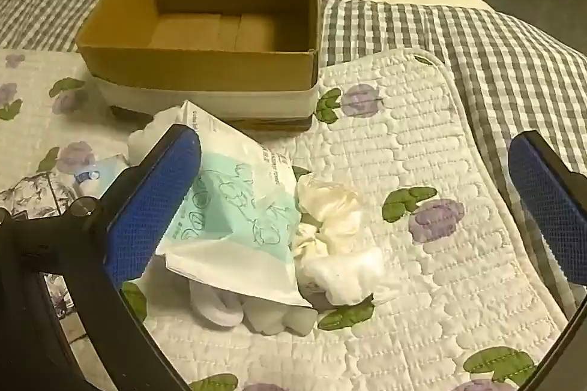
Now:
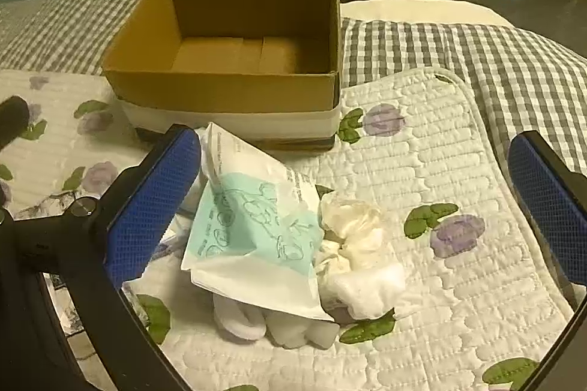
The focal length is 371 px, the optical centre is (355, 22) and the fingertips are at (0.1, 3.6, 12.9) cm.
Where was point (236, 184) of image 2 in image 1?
[211, 165]
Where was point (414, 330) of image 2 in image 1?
[393, 316]
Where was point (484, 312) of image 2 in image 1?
[463, 299]
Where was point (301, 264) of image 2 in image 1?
[278, 249]
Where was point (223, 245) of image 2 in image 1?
[198, 228]
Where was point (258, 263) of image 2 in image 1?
[235, 247]
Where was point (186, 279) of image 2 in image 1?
[161, 264]
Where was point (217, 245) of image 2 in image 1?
[192, 228]
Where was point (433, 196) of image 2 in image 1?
[411, 179]
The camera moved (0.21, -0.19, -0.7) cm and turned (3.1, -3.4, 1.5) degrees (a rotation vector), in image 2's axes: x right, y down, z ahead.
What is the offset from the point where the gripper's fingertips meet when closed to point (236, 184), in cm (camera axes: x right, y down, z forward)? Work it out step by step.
In image 1: (211, 165)
Lens distortion: too large to triangulate
Depth ~ 23.5 cm
Right of the camera ~ -8.4 cm
Down from the camera ~ 11.5 cm
Offset = (right, down, depth) - fingertips = (-8.4, 11.5, 23.5) - (0.1, 3.6, 12.9) = (-8.5, 7.9, 10.6) cm
Between the fingers? no
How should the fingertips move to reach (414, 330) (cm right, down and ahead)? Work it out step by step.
In image 1: (393, 316)
Lens distortion: too large to triangulate
Depth ~ 19.9 cm
Right of the camera ~ 4.3 cm
Down from the camera ~ 22.6 cm
Offset = (right, down, depth) - fingertips = (4.3, 22.6, 19.9) - (0.1, 3.6, 12.9) = (4.2, 19.0, 7.0) cm
Between the fingers? no
